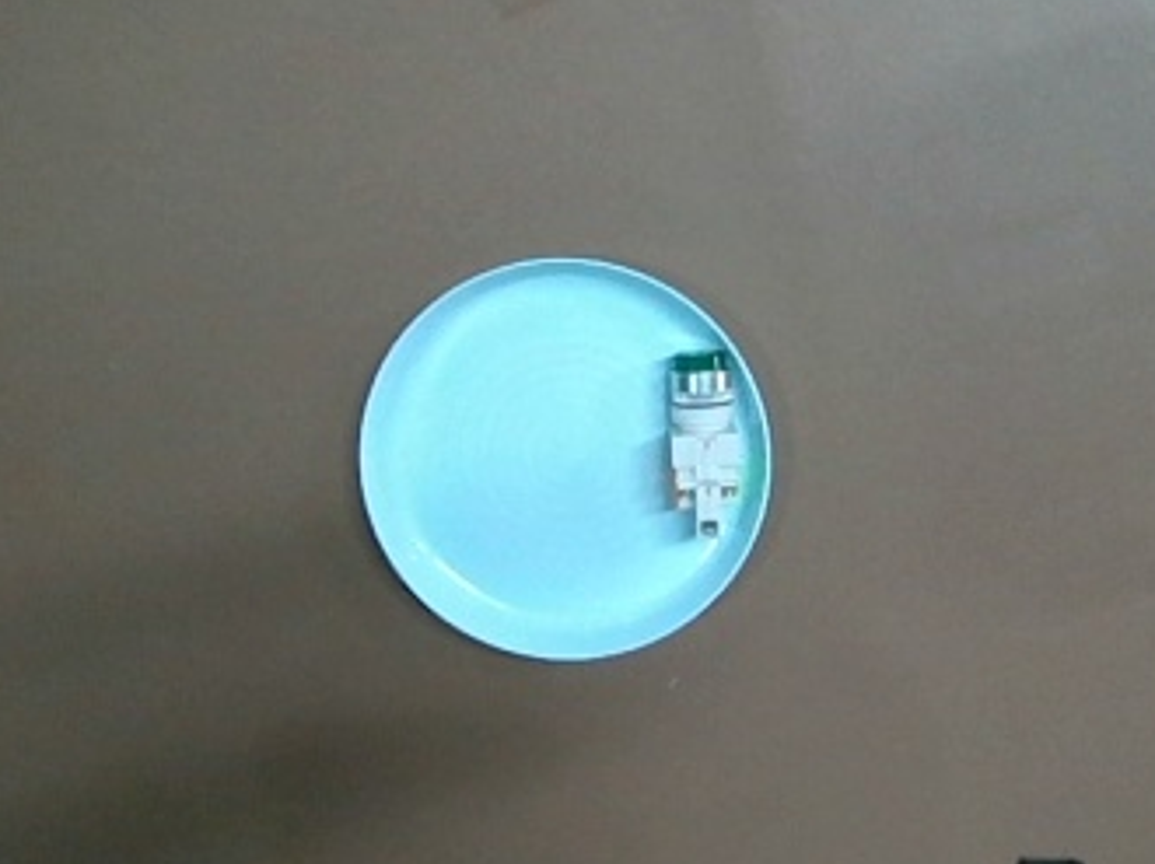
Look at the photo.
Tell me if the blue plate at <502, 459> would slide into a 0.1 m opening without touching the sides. No
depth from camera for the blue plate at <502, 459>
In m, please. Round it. 0.62 m
